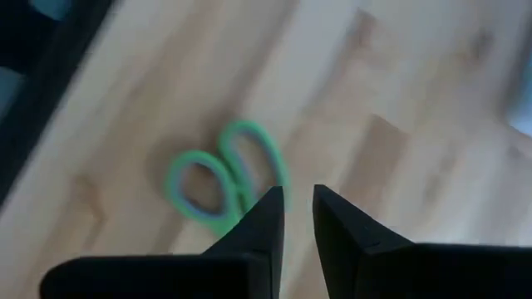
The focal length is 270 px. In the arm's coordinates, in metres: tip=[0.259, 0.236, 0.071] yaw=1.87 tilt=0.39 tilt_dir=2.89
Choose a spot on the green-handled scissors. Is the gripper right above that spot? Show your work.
Green-handled scissors: at (221, 179)
Spot straight below the gripper: (262, 175)
Gap right in the picture ≈ -0.027 m
Gap up in the picture ≈ -0.001 m
Picture right, in the arm's axes = (cos(yaw), sin(yaw)) = (cos(1.87), sin(1.87)) = (-0.295, 0.956)
Picture up, in the arm's axes = (-sin(yaw), cos(yaw)) = (-0.956, -0.295)
Move = gap right × picture right + gap up × picture up = -0.027 × (-0.295, 0.956) + (-0.001) × (-0.956, -0.295) = (0.009, -0.026) m
Target = tip + move = (0.259, 0.236) + (0.009, -0.026) = (0.268, 0.210) m
Length of the move = √(0.009² + (-0.026)²) = 0.028 m
Lined up (within 0.02 m)? 0.028 ≥ 0.02, so no
